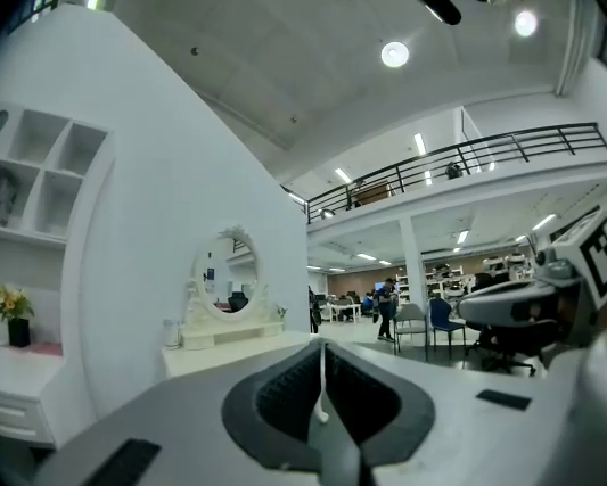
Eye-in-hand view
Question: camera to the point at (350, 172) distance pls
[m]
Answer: 5.98m

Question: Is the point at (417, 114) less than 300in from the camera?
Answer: yes

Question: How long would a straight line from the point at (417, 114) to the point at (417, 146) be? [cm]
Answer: 187cm

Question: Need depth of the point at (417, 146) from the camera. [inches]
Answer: 177in

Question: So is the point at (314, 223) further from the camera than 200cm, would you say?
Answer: yes

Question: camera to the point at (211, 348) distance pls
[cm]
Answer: 85cm

